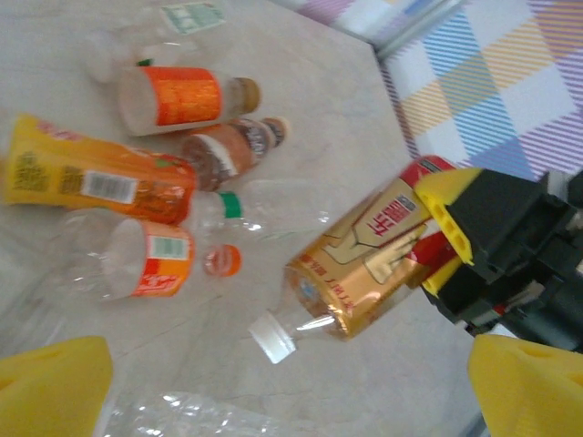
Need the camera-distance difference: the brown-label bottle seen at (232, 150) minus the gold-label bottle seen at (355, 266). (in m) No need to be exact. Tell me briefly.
0.11 meters behind.

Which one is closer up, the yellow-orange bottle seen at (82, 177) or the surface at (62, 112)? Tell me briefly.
The yellow-orange bottle seen at (82, 177), it seems.

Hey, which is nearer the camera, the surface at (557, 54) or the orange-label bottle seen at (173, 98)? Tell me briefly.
The orange-label bottle seen at (173, 98), by the look of it.

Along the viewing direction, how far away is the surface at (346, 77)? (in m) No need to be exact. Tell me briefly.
Its depth is about 0.63 meters.

